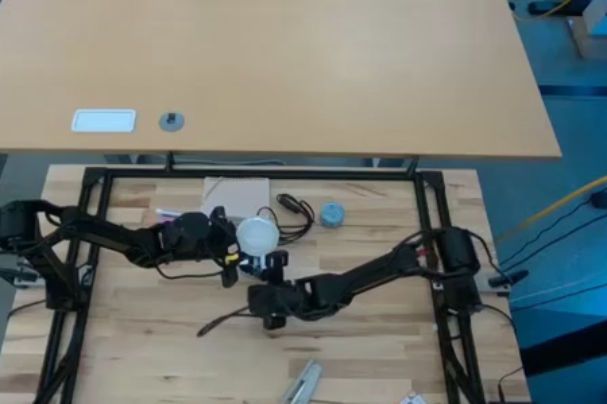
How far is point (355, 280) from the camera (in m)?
0.78
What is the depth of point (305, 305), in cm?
83.9
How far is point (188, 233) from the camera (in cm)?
82.9
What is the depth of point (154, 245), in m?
0.87
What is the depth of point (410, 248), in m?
0.72
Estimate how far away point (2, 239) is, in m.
0.68
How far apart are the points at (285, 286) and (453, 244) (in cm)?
36.0
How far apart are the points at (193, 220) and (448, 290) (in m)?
0.56
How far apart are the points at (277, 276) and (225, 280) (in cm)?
12.1
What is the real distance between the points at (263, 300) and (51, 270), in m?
0.42
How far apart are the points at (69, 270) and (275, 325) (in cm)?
46.8
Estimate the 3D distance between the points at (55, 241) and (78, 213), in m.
0.06
